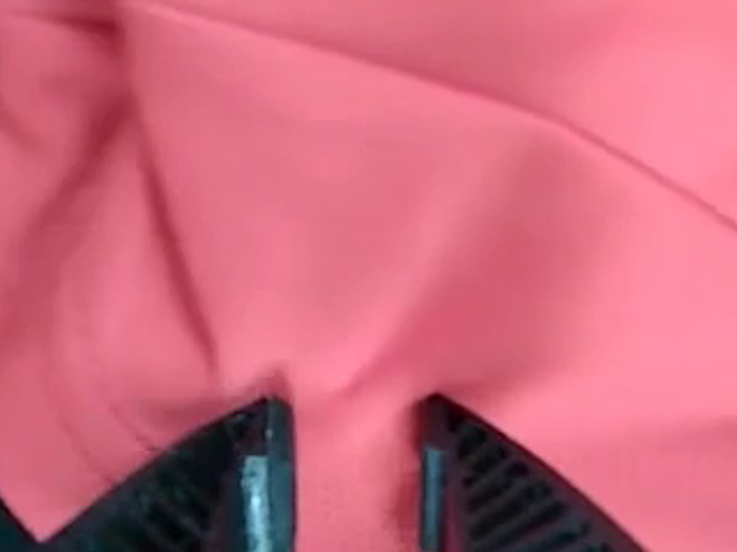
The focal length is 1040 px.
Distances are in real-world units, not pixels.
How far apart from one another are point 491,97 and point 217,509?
0.057m

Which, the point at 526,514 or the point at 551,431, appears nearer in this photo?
the point at 526,514

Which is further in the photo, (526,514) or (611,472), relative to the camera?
(611,472)

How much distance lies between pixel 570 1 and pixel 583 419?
0.052 metres

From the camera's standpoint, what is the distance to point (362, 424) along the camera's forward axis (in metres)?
0.132

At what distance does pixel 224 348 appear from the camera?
0.420ft

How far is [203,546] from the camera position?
10.2 cm

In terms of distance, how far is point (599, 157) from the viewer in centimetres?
12.5

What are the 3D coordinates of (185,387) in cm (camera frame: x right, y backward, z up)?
(-2.3, -13.0, -1.4)

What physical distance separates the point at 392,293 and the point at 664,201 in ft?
0.113

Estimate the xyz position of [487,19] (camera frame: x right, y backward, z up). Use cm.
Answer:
(1.4, -12.1, 3.0)

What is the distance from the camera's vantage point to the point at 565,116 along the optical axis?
0.124 meters

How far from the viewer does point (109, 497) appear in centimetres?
10.5

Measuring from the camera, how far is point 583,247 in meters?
0.127

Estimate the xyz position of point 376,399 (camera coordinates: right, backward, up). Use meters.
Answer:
(0.001, -0.131, -0.015)

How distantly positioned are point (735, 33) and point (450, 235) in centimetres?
4.1

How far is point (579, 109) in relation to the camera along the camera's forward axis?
0.124 m

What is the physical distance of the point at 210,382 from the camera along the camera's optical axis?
13.0 centimetres

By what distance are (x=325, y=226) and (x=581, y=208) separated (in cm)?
3.1

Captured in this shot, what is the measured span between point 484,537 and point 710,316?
0.047 metres
